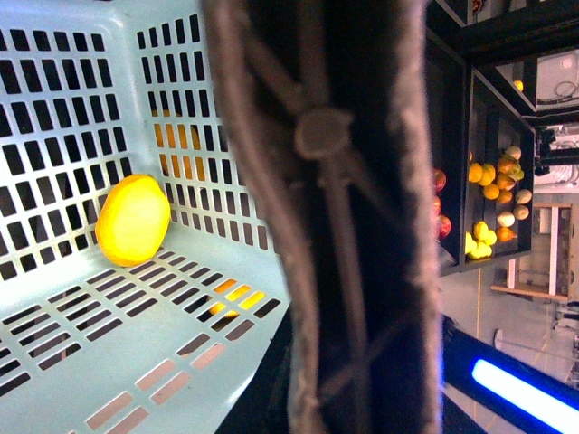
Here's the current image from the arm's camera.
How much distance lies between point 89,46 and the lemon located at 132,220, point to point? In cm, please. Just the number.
13.8

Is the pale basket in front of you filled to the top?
No, it is mostly empty.

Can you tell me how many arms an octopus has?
An octopus has eight arms.

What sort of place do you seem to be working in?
A shop-like area with fruit displays

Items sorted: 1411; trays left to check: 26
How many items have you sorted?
1411 items

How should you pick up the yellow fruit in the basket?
Close your gripper gently around its middle so you don't bruise it, then lift it clear of the basket's sides.

